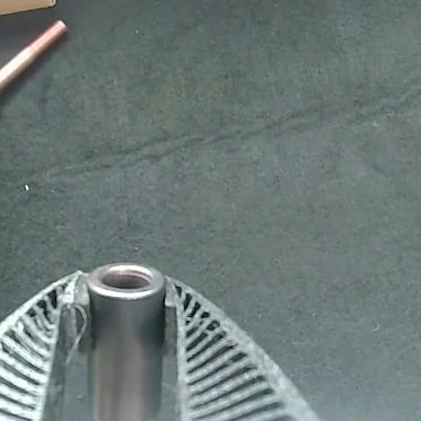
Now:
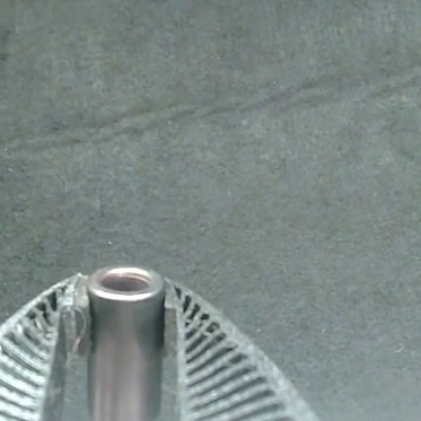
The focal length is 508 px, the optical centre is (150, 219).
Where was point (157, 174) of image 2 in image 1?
[173, 191]
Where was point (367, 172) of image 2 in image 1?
[346, 184]
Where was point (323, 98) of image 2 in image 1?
[308, 126]
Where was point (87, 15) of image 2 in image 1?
[112, 63]
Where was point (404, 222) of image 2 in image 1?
[377, 225]
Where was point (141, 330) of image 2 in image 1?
moved
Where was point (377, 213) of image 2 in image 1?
[355, 218]
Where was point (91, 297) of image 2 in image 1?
moved
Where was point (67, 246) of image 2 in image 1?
[100, 252]
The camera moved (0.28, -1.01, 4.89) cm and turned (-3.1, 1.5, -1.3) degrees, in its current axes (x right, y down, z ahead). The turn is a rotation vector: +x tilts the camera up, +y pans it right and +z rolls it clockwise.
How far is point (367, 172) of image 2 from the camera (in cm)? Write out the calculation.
Match in image 1: (346, 184)
Lens distortion: small
With the camera's turn undone = (346, 184) rotated by (3.1, -1.5, 1.3) degrees = (333, 161)
Shift in x = 333 - 367 = -34 px
Pixels from centre = 333 - 150 = 183 px
Depth = (focal length × move right - pixels from centre × move ahead) / shift = (508 × 0.28 - 183 × 4.89) / (-34) = (142.24 - 894.87) / (-34) = -752.63 / (-34) = 22.1 cm
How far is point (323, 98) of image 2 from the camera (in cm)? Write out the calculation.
Match in image 1: (308, 126)
Lens distortion: small
With the camera's turn undone = (308, 126) rotated by (3.1, -1.5, 1.3) degrees = (298, 102)
Shift in x = 298 - 323 = -25 px
Pixels from centre = 298 - 150 = 148 px
Depth = (focal length × move right - pixels from centre × move ahead) / shift = (508 × 0.28 - 148 × 4.89) / (-25) = (142.24 - 723.72) / (-25) = -581.48 / (-25) = 23.3 cm
